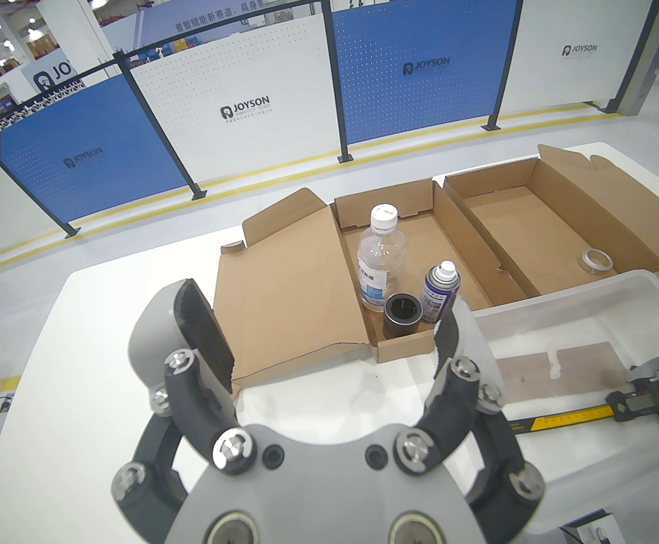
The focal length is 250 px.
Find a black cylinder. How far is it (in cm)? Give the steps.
Pixel: (402, 313)
Opposite edges: (401, 336), (404, 293)
Size in the image = sqrt((404 - 401)**2 + (336 - 293)**2) = 43 px
Actual size ~ 5.9 cm
Depth = focal length * actual size / size in the image = 250 * 5.9 / 43 = 34.3 cm
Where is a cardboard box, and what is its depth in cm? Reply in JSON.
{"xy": [406, 346], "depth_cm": 32.7}
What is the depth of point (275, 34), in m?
1.625
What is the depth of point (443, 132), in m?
2.296
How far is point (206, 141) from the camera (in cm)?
208.9
